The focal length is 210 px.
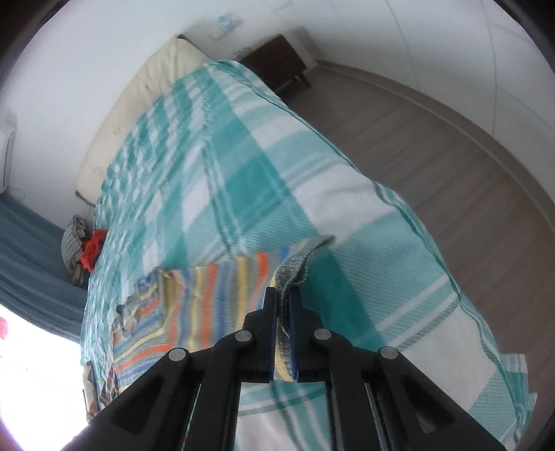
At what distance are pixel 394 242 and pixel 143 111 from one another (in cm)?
161.7

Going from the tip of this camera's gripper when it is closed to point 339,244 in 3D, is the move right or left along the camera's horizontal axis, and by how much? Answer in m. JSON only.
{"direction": "right", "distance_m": 0.044}

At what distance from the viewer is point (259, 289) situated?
18.4 centimetres

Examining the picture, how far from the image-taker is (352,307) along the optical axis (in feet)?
0.45

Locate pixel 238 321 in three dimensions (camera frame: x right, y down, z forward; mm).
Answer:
(-38, 77, 185)

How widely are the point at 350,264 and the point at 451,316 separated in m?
0.09

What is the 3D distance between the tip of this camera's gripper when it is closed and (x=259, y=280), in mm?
60

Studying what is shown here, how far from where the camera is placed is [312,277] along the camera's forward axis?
0.16 m

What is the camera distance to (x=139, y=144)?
102.9 cm

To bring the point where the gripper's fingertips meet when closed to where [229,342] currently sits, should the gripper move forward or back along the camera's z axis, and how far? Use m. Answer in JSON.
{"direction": "back", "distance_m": 0.058}

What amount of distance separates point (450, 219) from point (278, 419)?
71.7 centimetres

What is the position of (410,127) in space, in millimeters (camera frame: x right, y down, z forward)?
(569, -479, 706)

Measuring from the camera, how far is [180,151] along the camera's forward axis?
1.832 ft

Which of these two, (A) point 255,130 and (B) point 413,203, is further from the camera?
(B) point 413,203

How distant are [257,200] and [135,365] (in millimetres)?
366

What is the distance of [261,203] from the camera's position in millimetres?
223

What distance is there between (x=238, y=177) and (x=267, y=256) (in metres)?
0.13

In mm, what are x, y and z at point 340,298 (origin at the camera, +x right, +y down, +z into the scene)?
(44, 43, 144)

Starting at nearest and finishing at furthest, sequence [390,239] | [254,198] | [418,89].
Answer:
[390,239] < [254,198] < [418,89]

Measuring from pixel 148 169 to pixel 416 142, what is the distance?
1.19 m

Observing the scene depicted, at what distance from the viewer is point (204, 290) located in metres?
0.23

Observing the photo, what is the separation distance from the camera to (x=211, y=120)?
1.521ft

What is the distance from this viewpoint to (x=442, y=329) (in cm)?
9.9

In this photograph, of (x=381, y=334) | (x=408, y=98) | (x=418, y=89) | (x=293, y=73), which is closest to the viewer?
(x=381, y=334)

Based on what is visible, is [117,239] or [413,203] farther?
[117,239]

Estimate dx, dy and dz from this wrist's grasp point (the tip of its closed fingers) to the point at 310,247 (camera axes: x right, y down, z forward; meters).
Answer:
(0.021, -0.030, 0.020)

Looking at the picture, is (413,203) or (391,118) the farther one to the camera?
(391,118)
